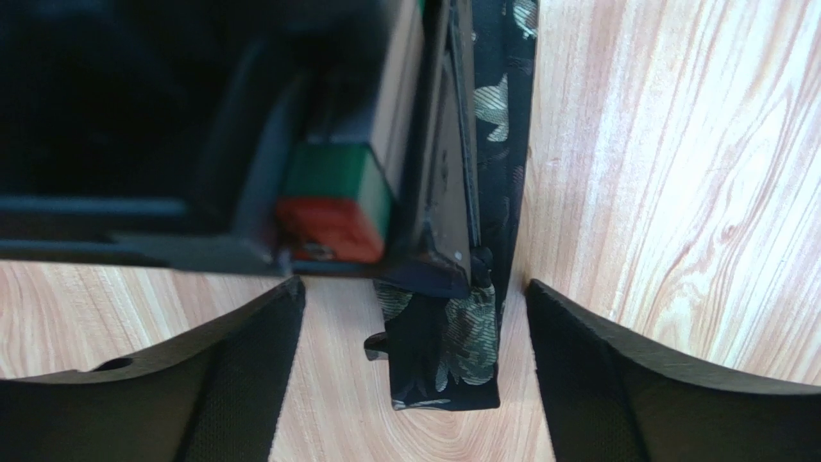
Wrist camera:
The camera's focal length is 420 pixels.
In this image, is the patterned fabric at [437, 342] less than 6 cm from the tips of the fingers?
Yes
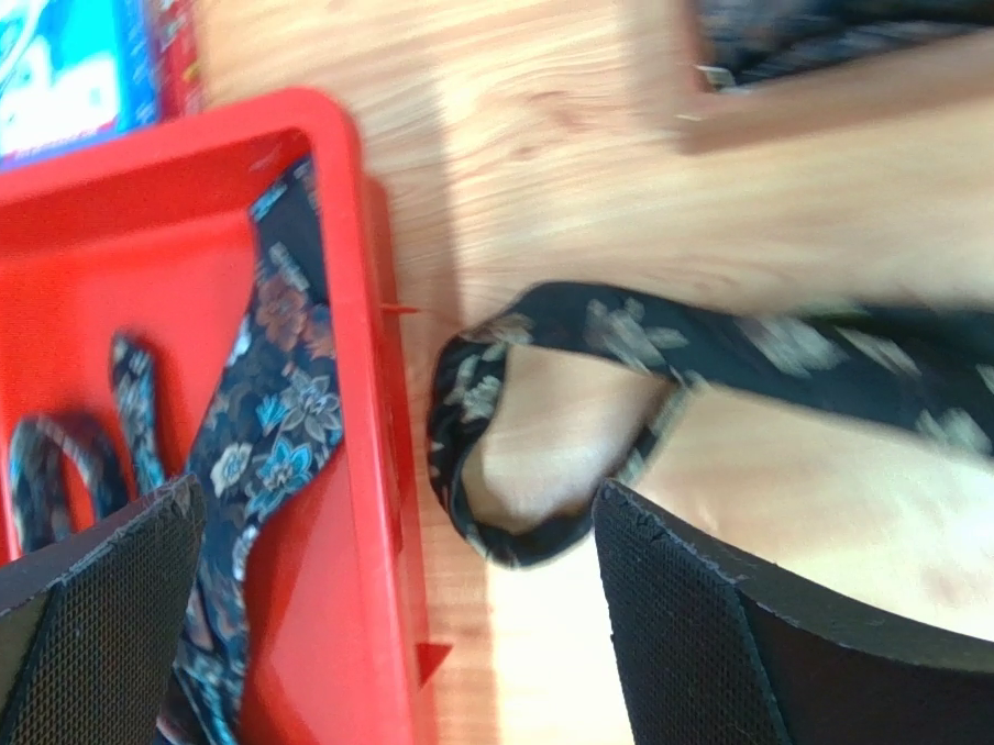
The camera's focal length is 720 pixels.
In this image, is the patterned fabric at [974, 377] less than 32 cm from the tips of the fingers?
Yes
